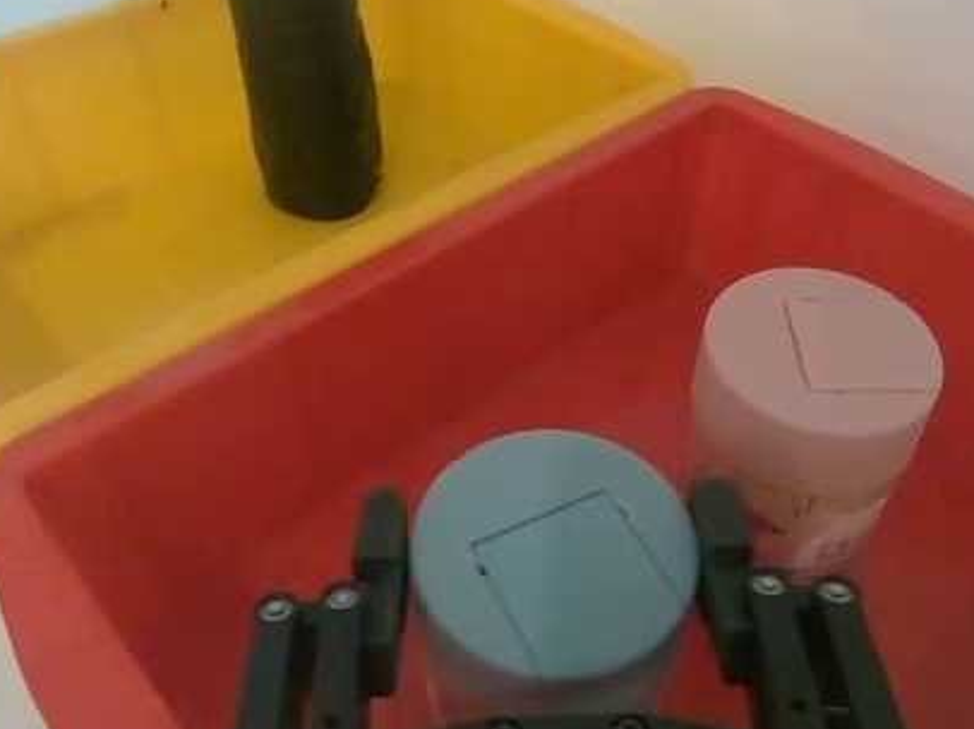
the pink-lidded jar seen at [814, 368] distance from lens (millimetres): 192
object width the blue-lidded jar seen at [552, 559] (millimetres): 49
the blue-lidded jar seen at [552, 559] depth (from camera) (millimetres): 161
